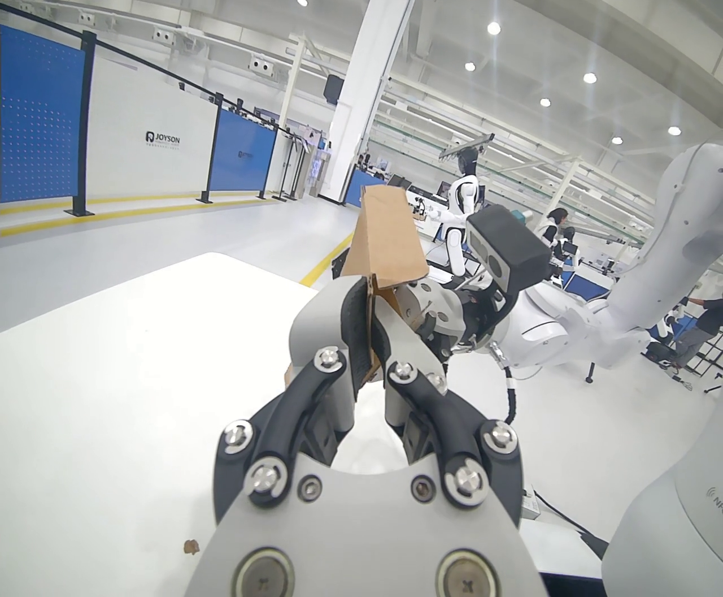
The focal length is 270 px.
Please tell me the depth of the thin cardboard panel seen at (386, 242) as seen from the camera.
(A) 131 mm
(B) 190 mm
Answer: (A)
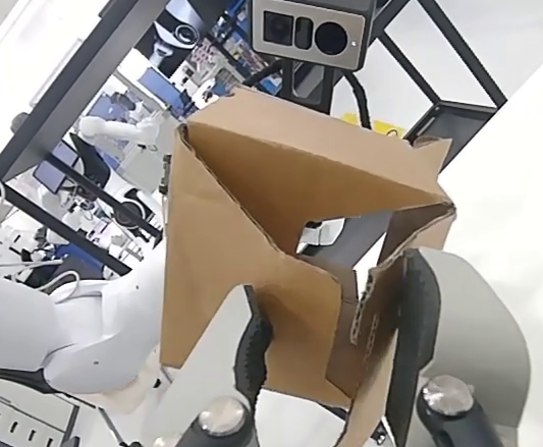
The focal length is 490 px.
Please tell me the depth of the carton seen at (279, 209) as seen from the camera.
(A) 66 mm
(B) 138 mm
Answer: (B)
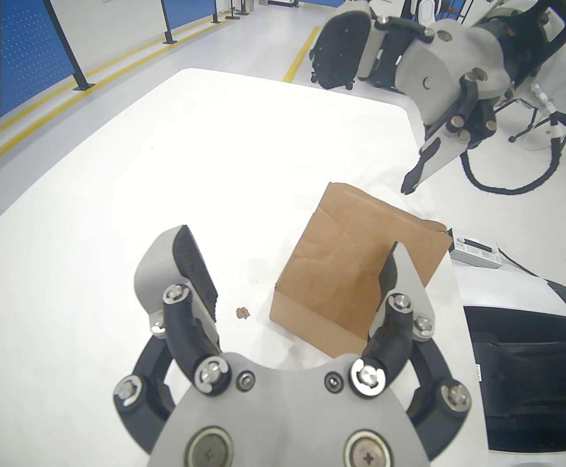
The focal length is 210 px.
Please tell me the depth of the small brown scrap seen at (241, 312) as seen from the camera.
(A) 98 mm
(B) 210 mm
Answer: (B)
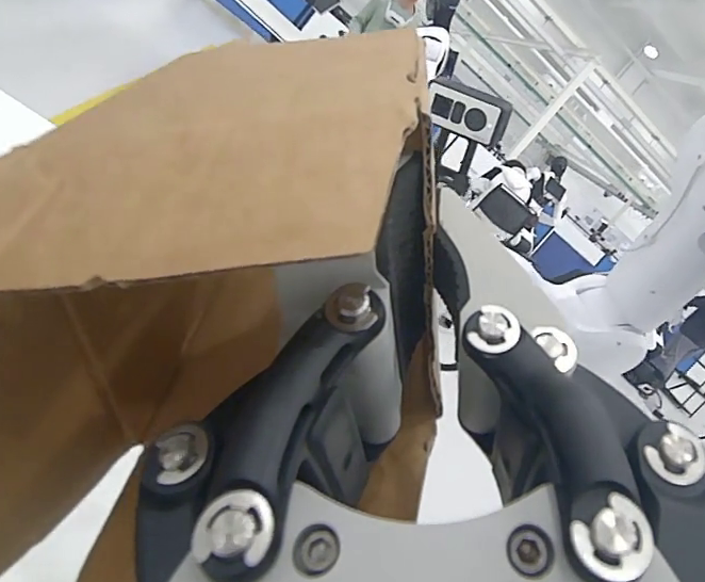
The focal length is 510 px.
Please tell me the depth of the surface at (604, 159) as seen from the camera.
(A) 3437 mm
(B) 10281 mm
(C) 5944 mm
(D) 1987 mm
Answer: (C)
